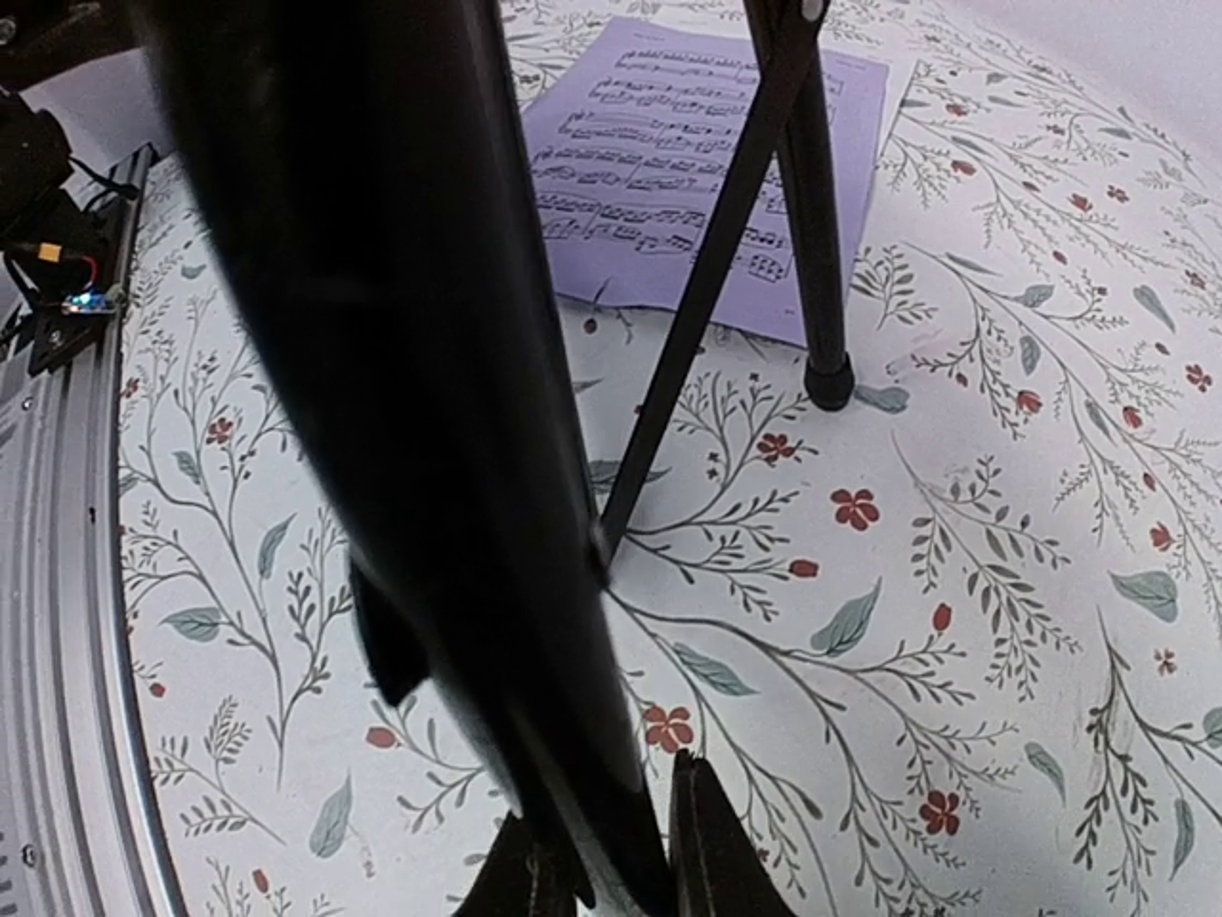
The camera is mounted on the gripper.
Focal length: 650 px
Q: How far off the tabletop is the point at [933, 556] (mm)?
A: 0 mm
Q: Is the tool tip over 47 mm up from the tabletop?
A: Yes
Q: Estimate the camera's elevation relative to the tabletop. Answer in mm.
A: 198 mm
